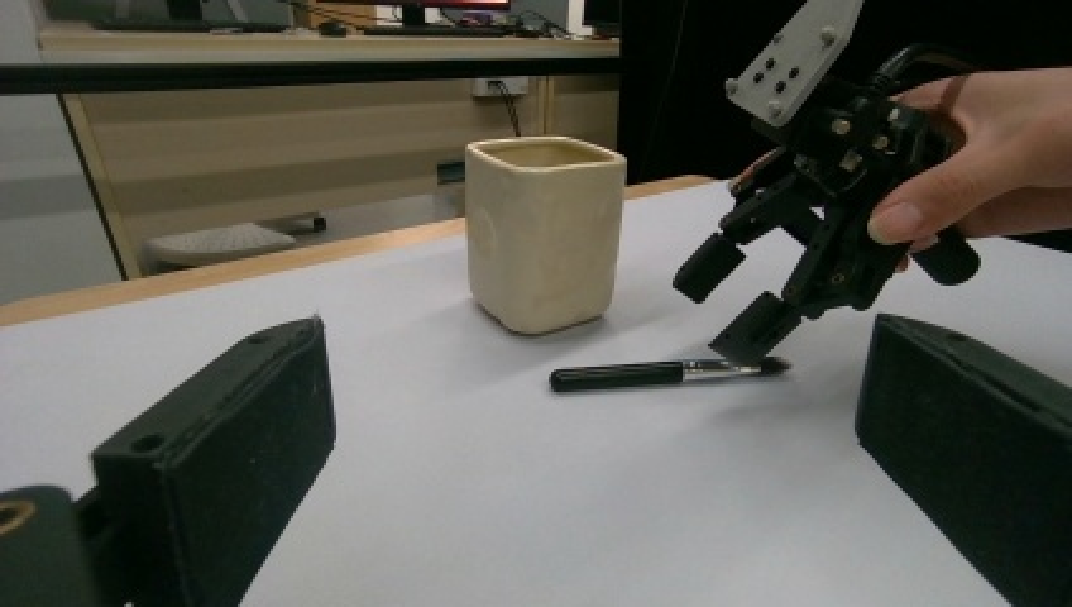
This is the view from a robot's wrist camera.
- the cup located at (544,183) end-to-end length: 0.131 meters
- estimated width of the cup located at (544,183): 0.093 meters
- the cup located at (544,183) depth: 0.298 meters
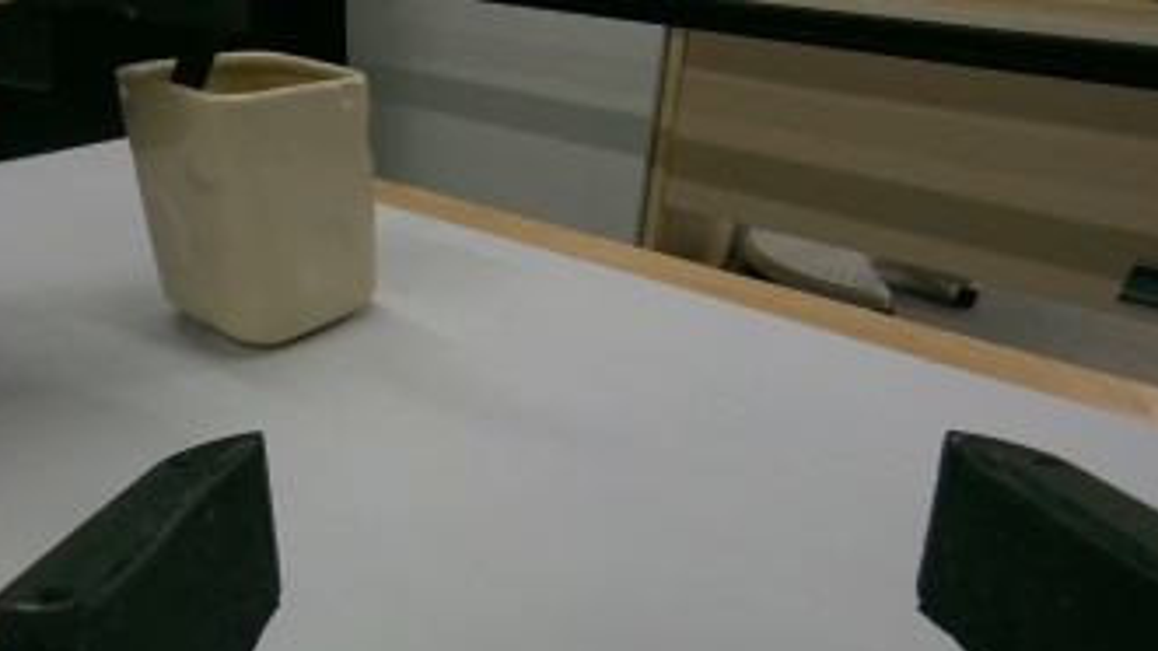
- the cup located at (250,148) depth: 0.287 meters
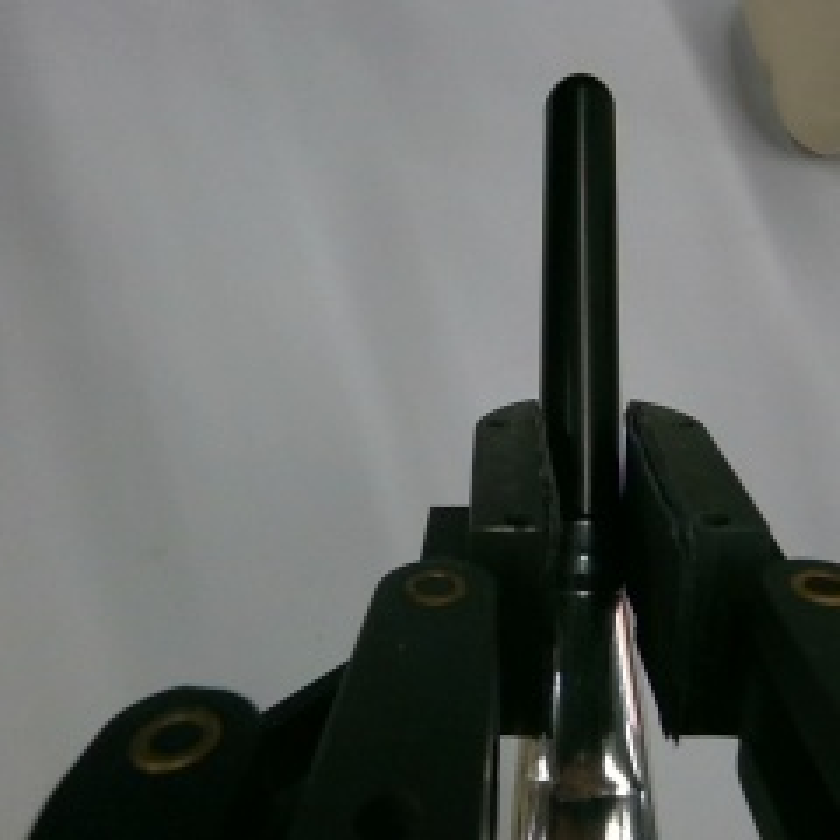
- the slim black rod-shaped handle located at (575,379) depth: 0.092 meters
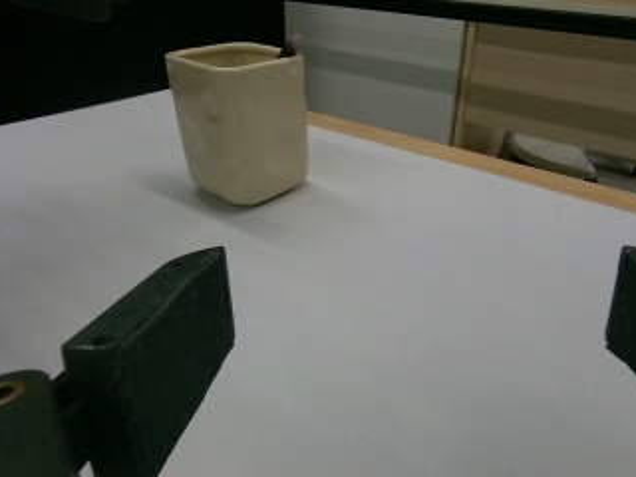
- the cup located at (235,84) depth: 0.288 meters
